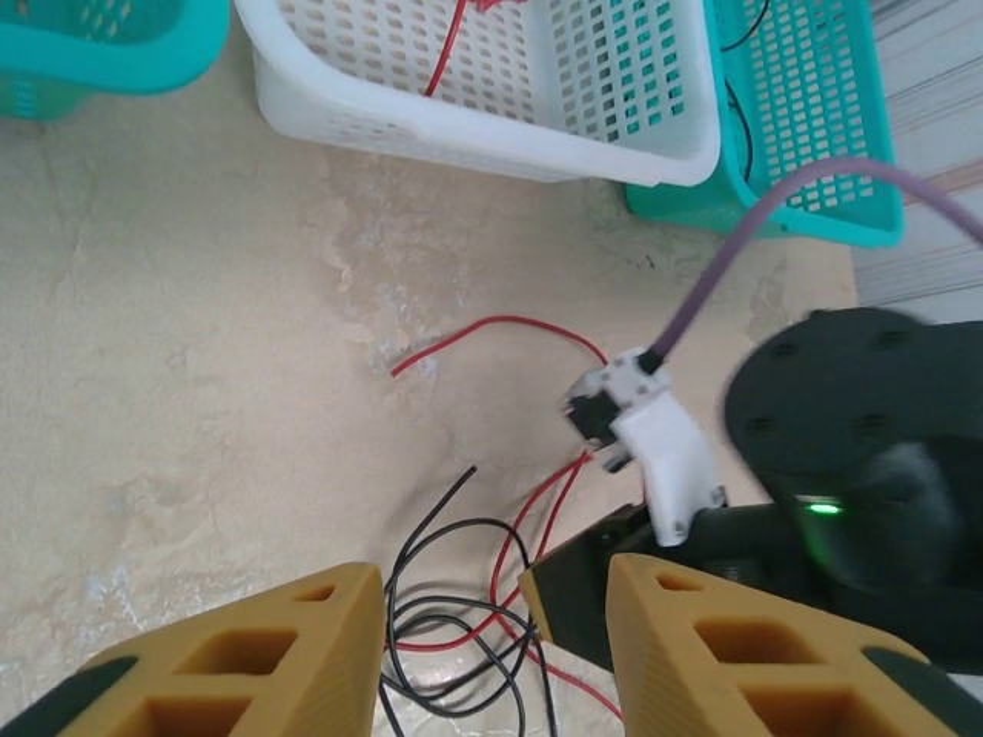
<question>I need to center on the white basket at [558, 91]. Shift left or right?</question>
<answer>Right</answer>
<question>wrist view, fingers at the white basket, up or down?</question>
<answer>Up</answer>
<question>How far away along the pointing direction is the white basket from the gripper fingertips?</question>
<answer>36.8 cm</answer>
